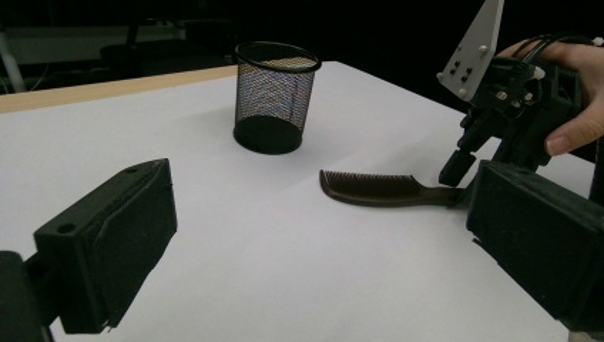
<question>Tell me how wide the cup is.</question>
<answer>7.6 centimetres</answer>
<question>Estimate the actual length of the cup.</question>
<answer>12.7 centimetres</answer>
